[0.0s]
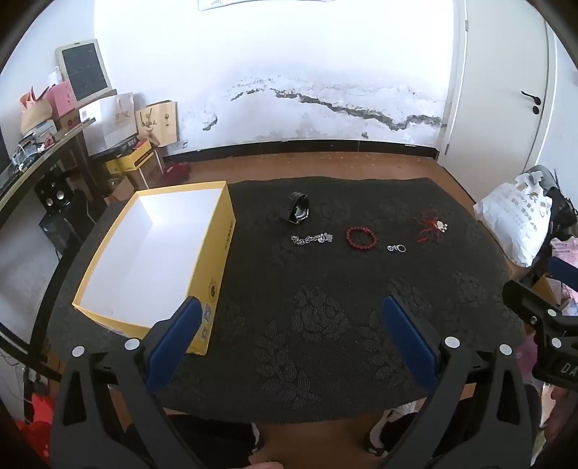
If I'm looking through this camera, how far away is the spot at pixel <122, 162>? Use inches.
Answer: 41.3 inches
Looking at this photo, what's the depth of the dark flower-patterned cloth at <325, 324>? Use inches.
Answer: 12.8 inches
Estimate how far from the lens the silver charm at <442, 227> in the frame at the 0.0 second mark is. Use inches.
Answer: 18.1 inches
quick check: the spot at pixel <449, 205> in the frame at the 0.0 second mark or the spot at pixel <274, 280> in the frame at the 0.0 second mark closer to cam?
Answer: the spot at pixel <274, 280> in the frame at the 0.0 second mark
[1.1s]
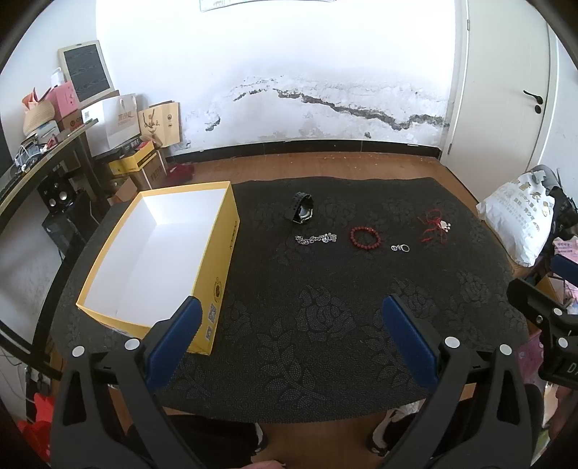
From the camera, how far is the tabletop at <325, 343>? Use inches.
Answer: 11.9 inches
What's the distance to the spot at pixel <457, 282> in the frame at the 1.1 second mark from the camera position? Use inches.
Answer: 13.7 inches
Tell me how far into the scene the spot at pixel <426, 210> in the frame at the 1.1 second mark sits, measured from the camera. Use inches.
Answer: 19.8 inches
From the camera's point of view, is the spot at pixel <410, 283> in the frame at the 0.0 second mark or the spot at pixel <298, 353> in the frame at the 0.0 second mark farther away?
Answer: the spot at pixel <410, 283> in the frame at the 0.0 second mark
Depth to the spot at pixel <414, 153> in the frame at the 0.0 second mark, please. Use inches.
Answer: 66.0 inches
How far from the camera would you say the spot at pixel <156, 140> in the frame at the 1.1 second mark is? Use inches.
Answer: 49.1 inches
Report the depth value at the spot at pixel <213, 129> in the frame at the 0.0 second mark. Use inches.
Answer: 59.2 inches
